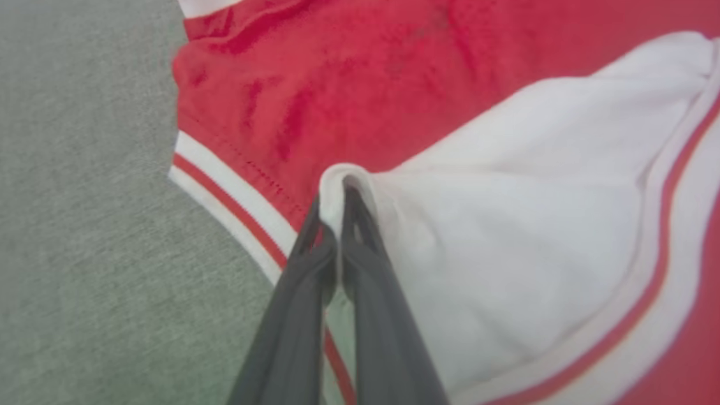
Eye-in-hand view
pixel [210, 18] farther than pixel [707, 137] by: 0.026 m
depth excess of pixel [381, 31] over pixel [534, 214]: 0.025 m
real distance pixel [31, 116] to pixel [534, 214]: 0.208 m
